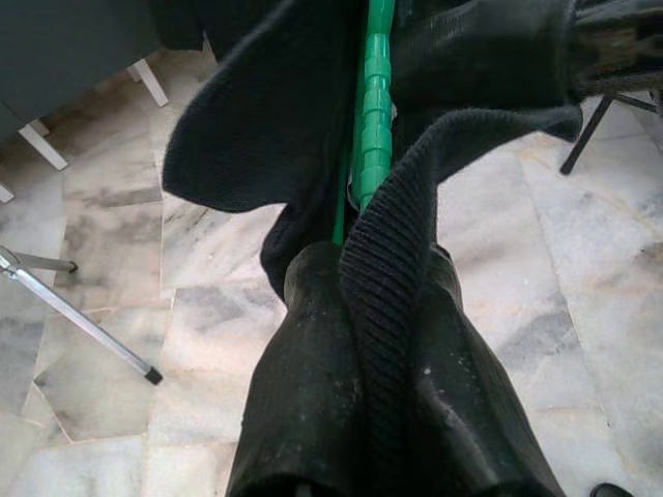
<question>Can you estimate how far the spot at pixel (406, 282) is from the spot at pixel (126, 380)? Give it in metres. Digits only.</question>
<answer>1.003</answer>
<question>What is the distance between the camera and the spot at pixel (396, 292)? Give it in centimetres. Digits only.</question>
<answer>6.1</answer>
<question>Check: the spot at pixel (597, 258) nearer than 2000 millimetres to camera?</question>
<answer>Yes.</answer>
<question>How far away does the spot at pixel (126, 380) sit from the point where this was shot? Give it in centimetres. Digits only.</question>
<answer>90.7</answer>
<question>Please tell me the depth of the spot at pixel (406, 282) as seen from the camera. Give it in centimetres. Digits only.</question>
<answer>6.2</answer>
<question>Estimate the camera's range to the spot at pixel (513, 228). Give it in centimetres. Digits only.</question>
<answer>93.9</answer>
